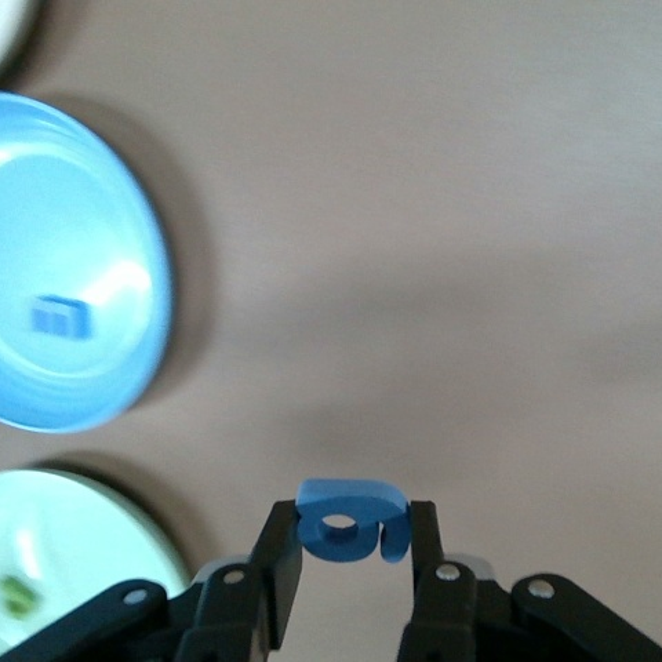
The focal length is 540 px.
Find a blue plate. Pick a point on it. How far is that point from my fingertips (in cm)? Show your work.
Where the fingertips would meet: at (353, 527), depth ≈ 16.4 cm
Blue plate: at (59, 282), depth ≈ 32.2 cm
Ahead = object depth - fingertip depth = 32.2 - 16.4 = 15.8 cm
Right of the fingertips ≈ -18.9 cm
Down from the fingertips ≈ -9.1 cm
Total distance = √(ahead² + right² + down²) = √(15.8² + (-18.9)² + (-9.1)²) = 26.3 cm
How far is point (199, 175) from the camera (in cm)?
29.4
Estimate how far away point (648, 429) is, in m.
0.27
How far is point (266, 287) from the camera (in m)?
0.30
